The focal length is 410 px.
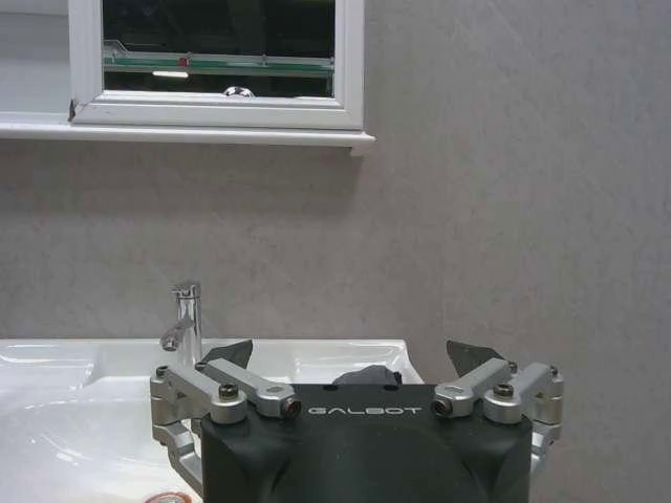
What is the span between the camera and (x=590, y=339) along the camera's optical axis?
859mm

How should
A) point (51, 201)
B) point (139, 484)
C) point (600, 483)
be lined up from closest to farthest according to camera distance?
1. point (139, 484)
2. point (51, 201)
3. point (600, 483)

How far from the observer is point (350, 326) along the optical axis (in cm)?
82.6

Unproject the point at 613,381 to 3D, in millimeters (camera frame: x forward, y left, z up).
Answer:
(867, -605, -273)

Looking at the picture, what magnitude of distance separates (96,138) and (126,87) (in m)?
0.104

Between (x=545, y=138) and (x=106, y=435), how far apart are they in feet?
3.217

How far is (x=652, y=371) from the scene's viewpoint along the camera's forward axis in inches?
34.25

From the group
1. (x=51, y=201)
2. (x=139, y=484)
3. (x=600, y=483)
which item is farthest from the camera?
(x=600, y=483)

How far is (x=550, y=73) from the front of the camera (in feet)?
2.691

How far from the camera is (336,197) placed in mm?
809

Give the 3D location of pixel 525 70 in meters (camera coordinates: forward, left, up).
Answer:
(0.817, -0.392, 0.370)

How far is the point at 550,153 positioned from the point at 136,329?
903mm

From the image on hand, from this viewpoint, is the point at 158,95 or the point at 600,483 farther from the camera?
the point at 600,483

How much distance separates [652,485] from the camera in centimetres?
88.4

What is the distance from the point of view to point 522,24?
811 mm

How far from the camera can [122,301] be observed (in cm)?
79.5

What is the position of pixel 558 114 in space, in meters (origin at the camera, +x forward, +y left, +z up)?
(0.826, -0.462, 0.285)

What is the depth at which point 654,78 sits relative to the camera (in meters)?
0.832

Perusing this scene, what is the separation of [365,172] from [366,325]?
0.306m

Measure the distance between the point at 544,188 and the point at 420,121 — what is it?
0.952 feet

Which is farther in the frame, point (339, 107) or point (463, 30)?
point (463, 30)

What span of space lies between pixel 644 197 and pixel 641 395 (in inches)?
16.68

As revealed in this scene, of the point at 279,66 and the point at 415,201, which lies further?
the point at 415,201
